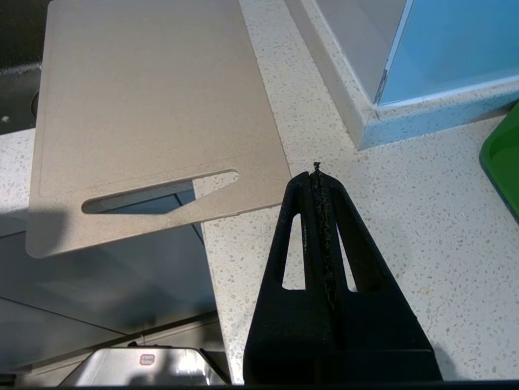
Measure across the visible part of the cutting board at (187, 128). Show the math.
Real size ≈ 26.5 cm
Endpoints: (37, 128), (275, 128)
Apparent size = 275 - 37 = 238 px
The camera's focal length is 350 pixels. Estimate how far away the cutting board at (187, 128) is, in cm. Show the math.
Depth = focal length * real size / apparent size = 350 * 26.5 / 238 = 39.0 cm
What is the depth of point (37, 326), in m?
0.681
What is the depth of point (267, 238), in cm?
31.7
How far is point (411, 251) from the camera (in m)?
0.303
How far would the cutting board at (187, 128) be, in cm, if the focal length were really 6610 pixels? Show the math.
Depth = focal length * real size / apparent size = 6610 * 26.5 / 238 = 736.0 cm
